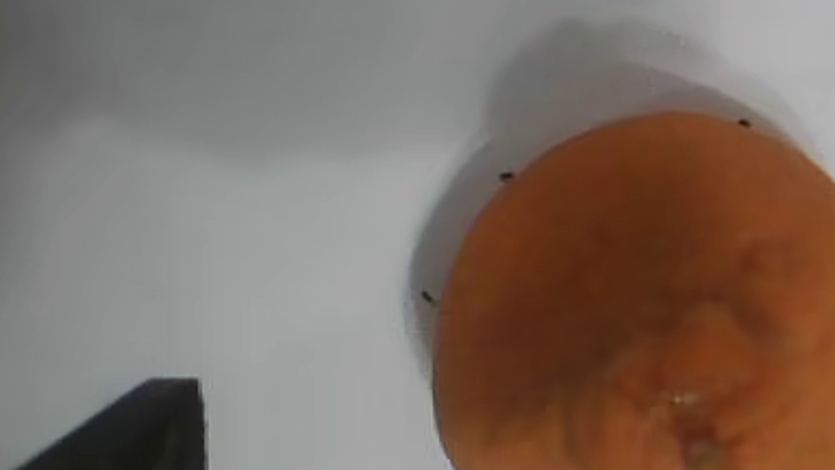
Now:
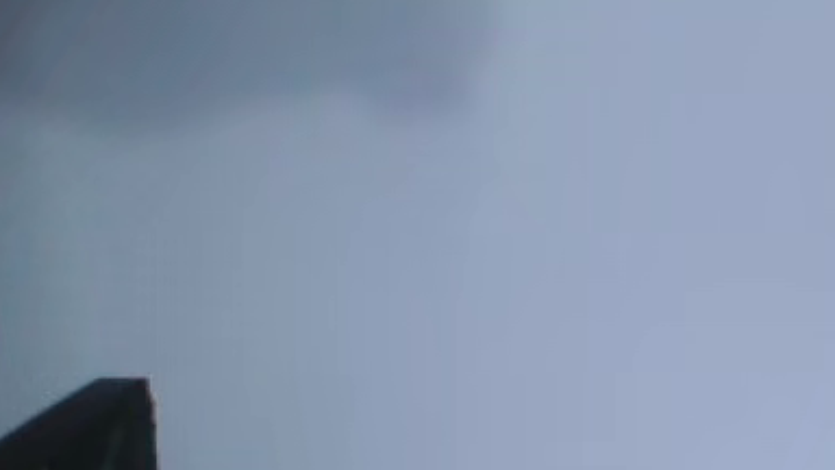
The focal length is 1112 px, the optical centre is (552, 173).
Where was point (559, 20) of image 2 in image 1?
out of view
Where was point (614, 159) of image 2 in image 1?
out of view
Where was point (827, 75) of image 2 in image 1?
out of view
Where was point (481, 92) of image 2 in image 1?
out of view
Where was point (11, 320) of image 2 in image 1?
out of view
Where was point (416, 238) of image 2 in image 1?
out of view
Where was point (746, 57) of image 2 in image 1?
out of view
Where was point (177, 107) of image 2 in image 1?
out of view
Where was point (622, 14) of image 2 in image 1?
out of view
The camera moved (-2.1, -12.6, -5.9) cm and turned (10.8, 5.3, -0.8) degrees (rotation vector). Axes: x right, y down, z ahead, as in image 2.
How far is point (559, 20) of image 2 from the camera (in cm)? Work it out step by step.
In image 1: out of view, so can't triangulate
Estimated depth ≈ 30.3 cm
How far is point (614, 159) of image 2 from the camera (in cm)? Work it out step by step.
In image 1: out of view, so can't triangulate
Estimated depth ≈ 30.0 cm
